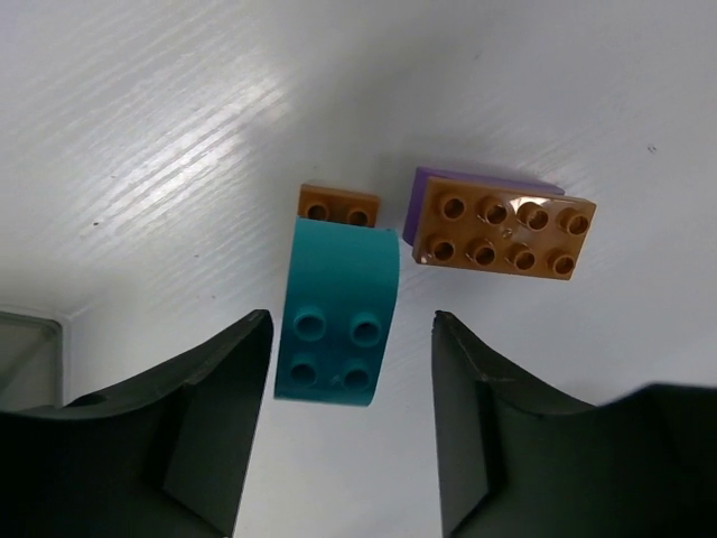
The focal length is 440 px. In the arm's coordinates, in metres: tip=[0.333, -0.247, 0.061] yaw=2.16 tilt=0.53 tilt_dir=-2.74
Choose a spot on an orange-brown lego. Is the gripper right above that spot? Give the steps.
Orange-brown lego: pixel (504, 237)
Spot straight below the gripper: (340, 322)
Gap right in the image ~ 0.062 m
Gap up in the image ~ 0.024 m
Image right, in the arm's axes = (cos(yaw), sin(yaw)) = (cos(2.16), sin(2.16)) = (-0.556, 0.831)
Image up, in the arm's axes = (-sin(yaw), cos(yaw)) = (-0.831, -0.556)
Move = gap right * image right + gap up * image up = 0.062 * (-0.556, 0.831) + 0.024 * (-0.831, -0.556) = (-0.054, 0.038) m
Target = tip + move = (0.333, -0.247) + (-0.054, 0.038) = (0.279, -0.209) m
Distance to move = sqrt((-0.054)**2 + 0.038**2) = 0.066 m
Lined up (within 0.02 m)? 0.066 >= 0.02, so no
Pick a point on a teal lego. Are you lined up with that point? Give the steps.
Teal lego: pixel (338, 324)
Spot straight below the gripper: (340, 322)
Gap right in the image ~ -0.001 m
Gap up in the image ~ 0.009 m
Image right, in the arm's axes = (cos(yaw), sin(yaw)) = (cos(2.16), sin(2.16)) = (-0.556, 0.831)
Image up, in the arm's axes = (-sin(yaw), cos(yaw)) = (-0.831, -0.556)
Move = gap right * image right + gap up * image up = -0.001 * (-0.556, 0.831) + 0.009 * (-0.831, -0.556) = (-0.007, -0.006) m
Target = tip + move = (0.333, -0.247) + (-0.007, -0.006) = (0.326, -0.253) m
Distance to move = sqrt((-0.007)**2 + (-0.006)**2) = 0.009 m
Lined up (within 0.02 m)? 0.009 < 0.02, so yes
